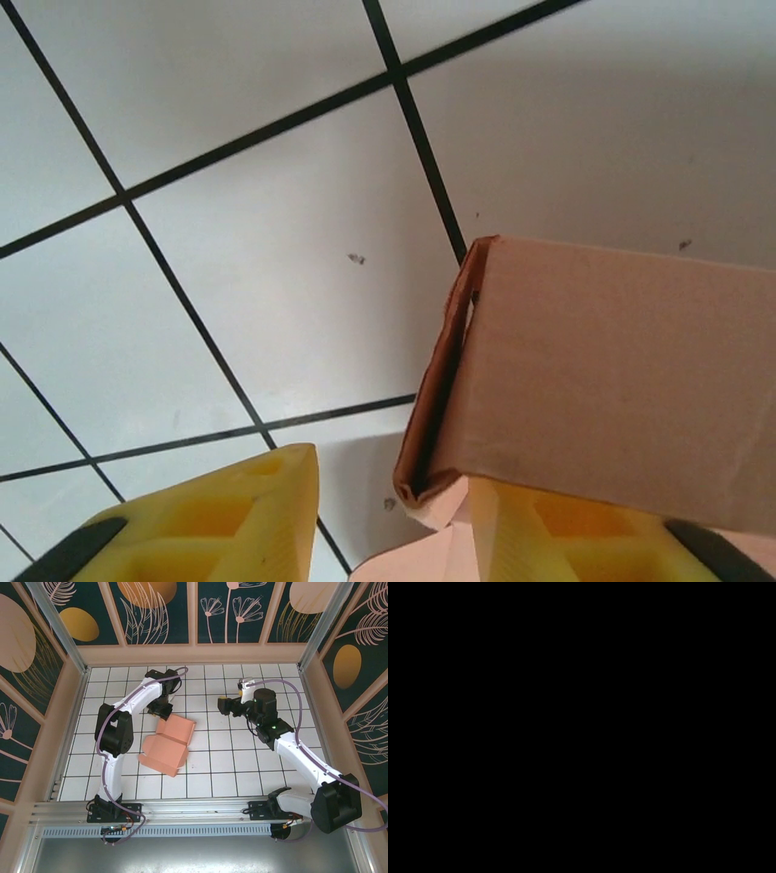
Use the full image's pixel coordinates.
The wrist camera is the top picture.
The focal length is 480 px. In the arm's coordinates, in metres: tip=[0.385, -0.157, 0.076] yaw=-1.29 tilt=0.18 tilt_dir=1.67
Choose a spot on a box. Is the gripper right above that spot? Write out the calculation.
Box: at (607, 365)
Spot straight below the gripper: (428, 313)
Error right in the picture ≈ 0.033 m
Error up in the picture ≈ 0.033 m (as if seen from straight overhead; perspective puts the point's pixel below the landing spot)
Picture right, in the arm's axes = (cos(yaw), sin(yaw)) = (cos(-1.29), sin(-1.29)) = (0.277, -0.961)
Picture up, in the arm's axes = (-sin(yaw), cos(yaw)) = (0.961, 0.277)
Move = error right × picture right + error up × picture up = 0.033 × (0.277, -0.961) + 0.033 × (0.961, 0.277) = (0.041, -0.023) m
Target = tip + move = (0.385, -0.157) + (0.041, -0.023) = (0.426, -0.180) m
Length of the move = √(0.041² + (-0.023)²) = 0.047 m
Lined up (within 0.02 m)? 0.047 ≥ 0.02, so no
